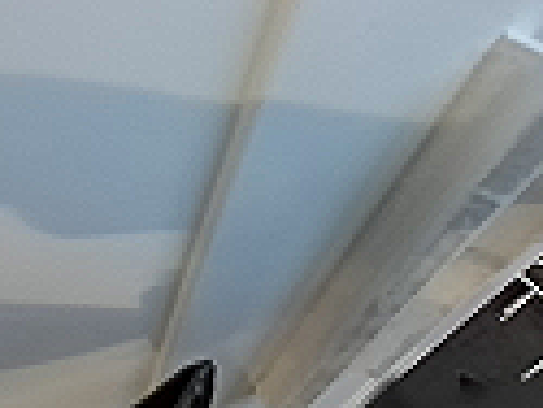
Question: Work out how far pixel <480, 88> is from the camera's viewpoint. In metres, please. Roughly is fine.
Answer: 0.11 m.

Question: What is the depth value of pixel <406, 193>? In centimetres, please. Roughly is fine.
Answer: 13 cm.

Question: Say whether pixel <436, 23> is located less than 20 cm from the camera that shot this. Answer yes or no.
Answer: Yes.

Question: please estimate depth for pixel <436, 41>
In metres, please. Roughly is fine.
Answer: 0.10 m.

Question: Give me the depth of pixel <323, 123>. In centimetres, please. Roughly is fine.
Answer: 10 cm.

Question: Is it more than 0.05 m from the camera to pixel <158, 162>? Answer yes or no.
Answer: Yes.

